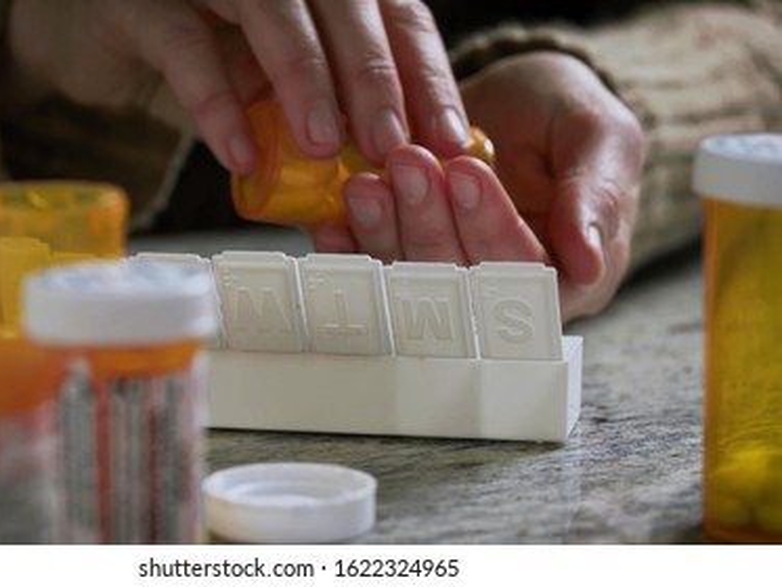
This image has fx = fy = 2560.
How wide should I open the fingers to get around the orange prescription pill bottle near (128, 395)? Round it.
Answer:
About 3 cm
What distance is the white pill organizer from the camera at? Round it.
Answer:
About 65 cm
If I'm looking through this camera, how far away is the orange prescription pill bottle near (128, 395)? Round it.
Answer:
About 52 cm
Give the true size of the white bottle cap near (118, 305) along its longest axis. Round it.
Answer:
About 4 cm
